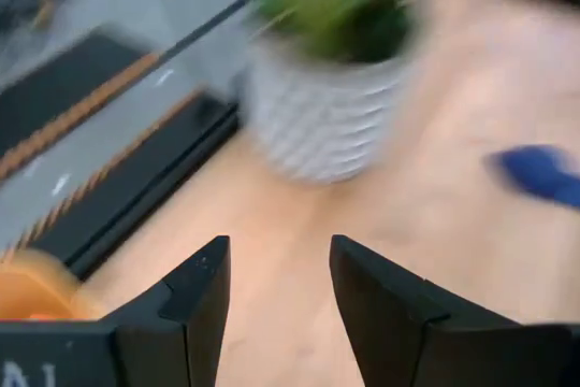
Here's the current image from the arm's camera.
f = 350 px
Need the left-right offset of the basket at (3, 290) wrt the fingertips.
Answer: 6.0 in to the left
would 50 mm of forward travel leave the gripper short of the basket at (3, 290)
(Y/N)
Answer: Y
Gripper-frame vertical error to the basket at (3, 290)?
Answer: 2.6 in down
